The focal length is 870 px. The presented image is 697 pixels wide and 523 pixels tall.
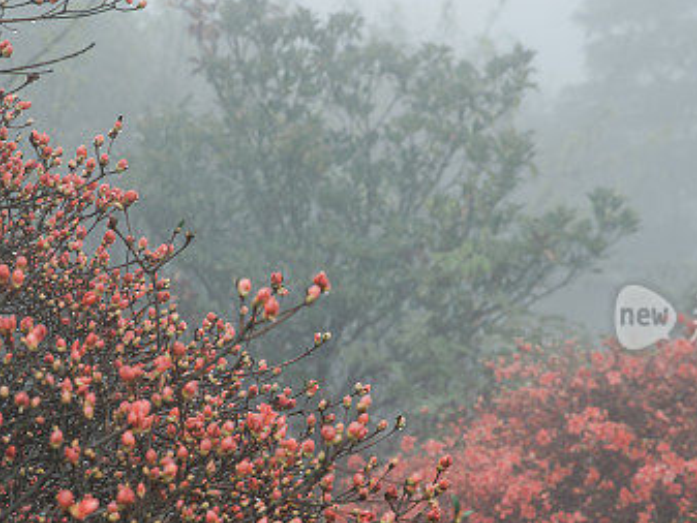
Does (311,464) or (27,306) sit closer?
(311,464)

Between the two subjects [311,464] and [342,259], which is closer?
[311,464]

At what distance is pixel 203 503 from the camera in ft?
12.9

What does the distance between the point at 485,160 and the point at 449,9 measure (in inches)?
724

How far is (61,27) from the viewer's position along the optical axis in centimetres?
2253

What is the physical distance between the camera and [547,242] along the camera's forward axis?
16431mm

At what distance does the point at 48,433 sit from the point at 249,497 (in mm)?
1068

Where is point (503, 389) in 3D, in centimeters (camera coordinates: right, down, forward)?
(256, 217, 1496)

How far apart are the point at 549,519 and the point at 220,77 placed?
38.5 feet

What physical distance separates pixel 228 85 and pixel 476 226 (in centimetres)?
592

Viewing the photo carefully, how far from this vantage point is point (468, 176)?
57.4ft

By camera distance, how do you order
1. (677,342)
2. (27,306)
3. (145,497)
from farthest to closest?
1. (677,342)
2. (27,306)
3. (145,497)

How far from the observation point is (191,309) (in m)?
16.3

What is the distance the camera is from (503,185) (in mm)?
17310

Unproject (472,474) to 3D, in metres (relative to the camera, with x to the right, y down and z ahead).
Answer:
(1.59, 2.78, 11.46)

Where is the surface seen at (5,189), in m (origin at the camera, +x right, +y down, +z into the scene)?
(-2.26, -0.48, 5.57)

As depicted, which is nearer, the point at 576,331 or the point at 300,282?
the point at 300,282

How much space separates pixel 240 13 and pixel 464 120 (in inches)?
207

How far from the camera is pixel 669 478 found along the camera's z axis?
10155mm

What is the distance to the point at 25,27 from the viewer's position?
24273 millimetres

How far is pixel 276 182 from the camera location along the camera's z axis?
1749 centimetres

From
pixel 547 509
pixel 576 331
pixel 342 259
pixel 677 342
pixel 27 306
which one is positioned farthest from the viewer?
pixel 576 331

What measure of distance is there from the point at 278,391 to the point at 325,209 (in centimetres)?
1265
